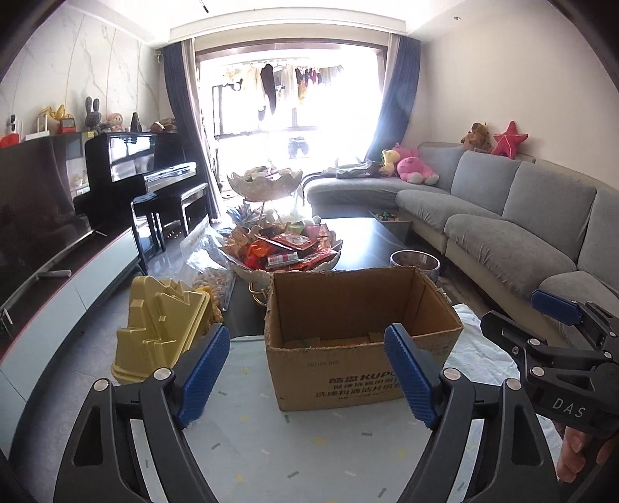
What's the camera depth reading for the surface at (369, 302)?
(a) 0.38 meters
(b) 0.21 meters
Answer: a
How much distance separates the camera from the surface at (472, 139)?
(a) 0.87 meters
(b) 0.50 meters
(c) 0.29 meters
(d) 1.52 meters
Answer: d
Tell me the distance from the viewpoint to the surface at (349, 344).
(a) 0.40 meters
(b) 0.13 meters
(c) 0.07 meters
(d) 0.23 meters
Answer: a
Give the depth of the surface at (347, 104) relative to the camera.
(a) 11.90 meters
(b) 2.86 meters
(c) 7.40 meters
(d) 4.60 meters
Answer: b
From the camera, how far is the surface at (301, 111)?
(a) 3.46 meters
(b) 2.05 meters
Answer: a
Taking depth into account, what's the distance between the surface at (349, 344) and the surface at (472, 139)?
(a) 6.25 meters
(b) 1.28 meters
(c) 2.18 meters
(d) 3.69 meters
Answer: c
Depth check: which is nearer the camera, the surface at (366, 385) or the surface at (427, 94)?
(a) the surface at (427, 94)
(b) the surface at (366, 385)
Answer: b
